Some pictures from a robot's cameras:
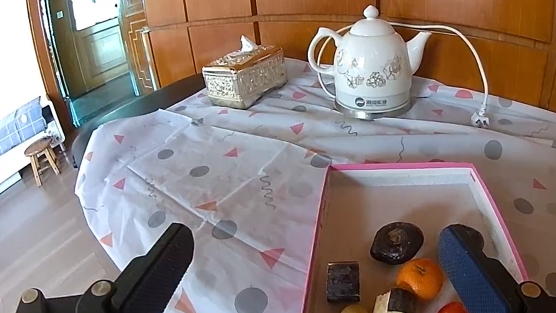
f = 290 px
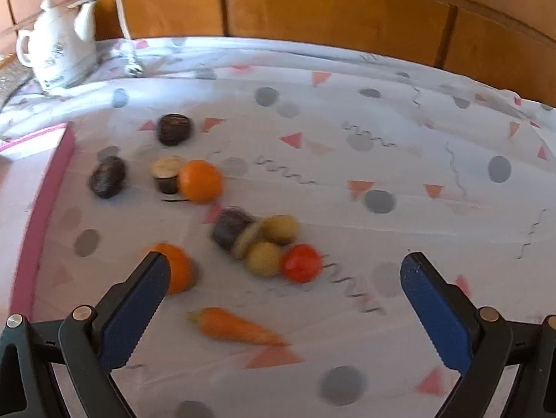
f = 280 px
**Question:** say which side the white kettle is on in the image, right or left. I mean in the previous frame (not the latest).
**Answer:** right

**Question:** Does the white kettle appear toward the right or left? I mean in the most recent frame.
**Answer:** left

